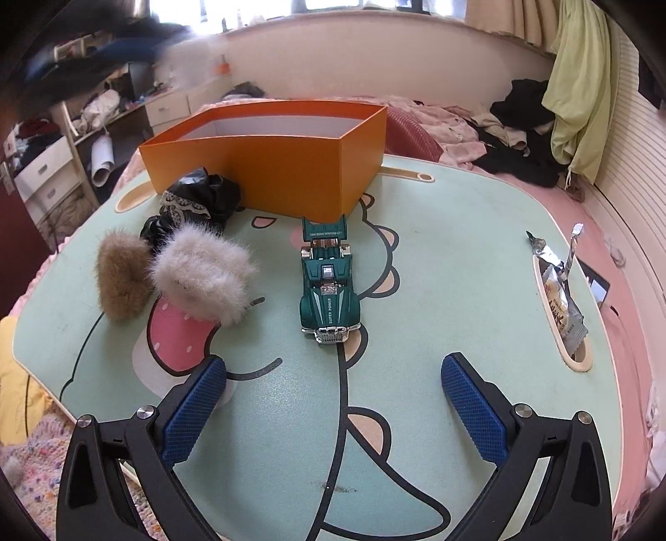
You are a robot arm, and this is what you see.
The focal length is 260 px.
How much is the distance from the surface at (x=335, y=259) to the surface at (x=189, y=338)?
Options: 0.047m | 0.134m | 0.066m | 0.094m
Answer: 0.094m
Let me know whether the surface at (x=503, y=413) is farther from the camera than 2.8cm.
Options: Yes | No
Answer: Yes
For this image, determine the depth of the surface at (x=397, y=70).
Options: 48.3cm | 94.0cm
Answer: 94.0cm
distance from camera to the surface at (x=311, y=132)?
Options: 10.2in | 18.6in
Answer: 10.2in
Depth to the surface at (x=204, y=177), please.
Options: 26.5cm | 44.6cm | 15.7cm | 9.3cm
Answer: 15.7cm
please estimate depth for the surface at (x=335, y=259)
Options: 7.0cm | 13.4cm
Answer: 13.4cm
